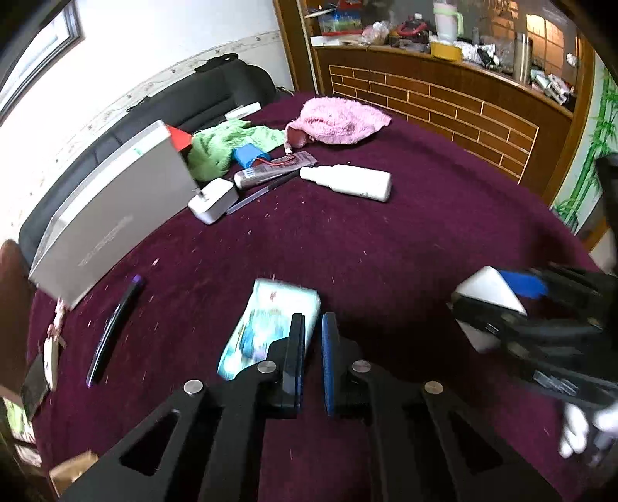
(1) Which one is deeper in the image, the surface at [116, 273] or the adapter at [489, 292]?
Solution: The surface at [116, 273] is the more distant one.
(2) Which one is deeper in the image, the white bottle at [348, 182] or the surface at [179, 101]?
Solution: The surface at [179, 101] is the more distant one.
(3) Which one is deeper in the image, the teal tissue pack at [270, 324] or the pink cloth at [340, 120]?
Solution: The pink cloth is the more distant one.
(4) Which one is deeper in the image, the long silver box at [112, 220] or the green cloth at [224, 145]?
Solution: The green cloth is the more distant one.
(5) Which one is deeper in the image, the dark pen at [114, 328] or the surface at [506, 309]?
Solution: The dark pen at [114, 328] is the more distant one.
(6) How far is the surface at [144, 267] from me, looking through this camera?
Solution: 9.1 inches, roughly.
